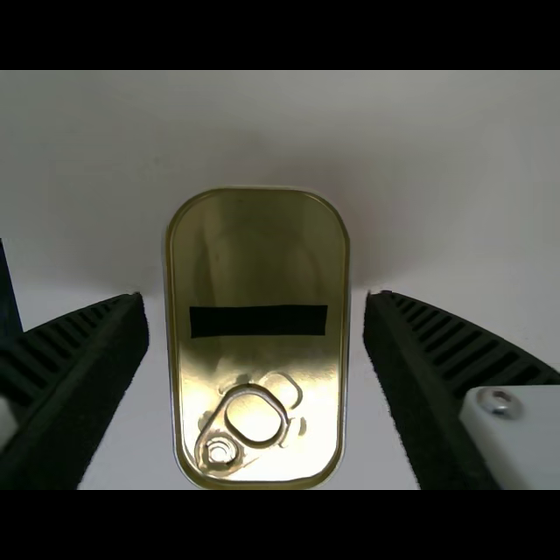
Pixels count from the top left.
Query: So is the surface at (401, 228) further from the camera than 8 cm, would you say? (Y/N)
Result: Y
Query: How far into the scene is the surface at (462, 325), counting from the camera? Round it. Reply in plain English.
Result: From where the picture was taken, the surface at (462, 325) is about 9 cm away.
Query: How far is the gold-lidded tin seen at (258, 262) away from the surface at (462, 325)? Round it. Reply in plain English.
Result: The vector from the gold-lidded tin seen at (258, 262) to the surface at (462, 325) has a length of 6 cm.
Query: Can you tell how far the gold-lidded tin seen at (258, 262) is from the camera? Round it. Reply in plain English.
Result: The camera depth at the gold-lidded tin seen at (258, 262) is 11 cm.
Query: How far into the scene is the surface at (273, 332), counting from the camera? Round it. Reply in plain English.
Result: The depth of the surface at (273, 332) is 11 cm.
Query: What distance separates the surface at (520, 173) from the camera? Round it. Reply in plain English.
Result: The surface at (520, 173) lies at roughly 15 cm from the camera.
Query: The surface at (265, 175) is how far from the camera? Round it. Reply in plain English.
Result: The surface at (265, 175) appears at a camera distance of 14 cm.
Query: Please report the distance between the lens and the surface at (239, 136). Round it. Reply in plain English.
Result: The distance between the lens and the surface at (239, 136) is 14 cm.
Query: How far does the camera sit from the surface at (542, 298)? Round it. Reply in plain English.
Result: The image puts the surface at (542, 298) at a depth of 16 cm.
